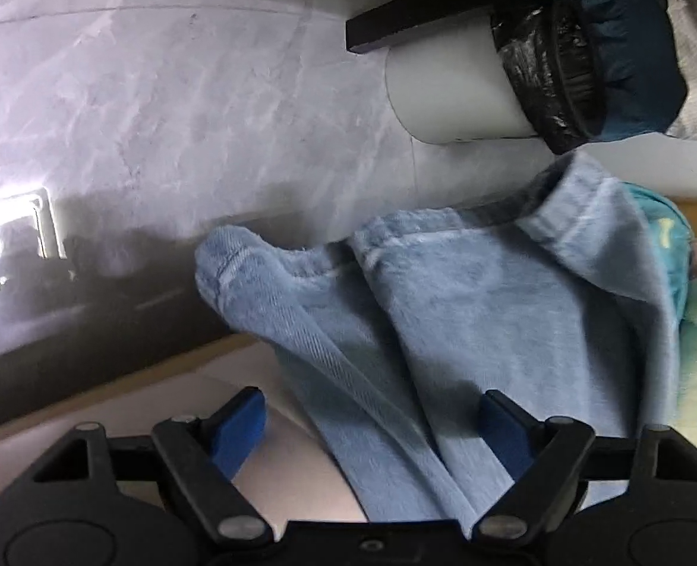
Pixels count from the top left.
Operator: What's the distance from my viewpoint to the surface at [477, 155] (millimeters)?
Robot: 769 mm
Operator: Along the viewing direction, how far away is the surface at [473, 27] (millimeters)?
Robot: 459 mm
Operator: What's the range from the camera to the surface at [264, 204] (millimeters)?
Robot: 490 mm
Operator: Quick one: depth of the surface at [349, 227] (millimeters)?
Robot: 581 mm
